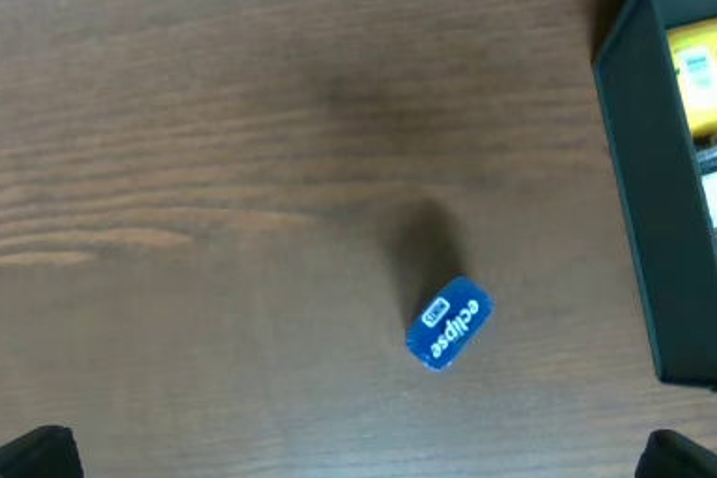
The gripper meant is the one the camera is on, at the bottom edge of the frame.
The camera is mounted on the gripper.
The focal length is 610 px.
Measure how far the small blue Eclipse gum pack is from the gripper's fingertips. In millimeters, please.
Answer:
about 162 mm
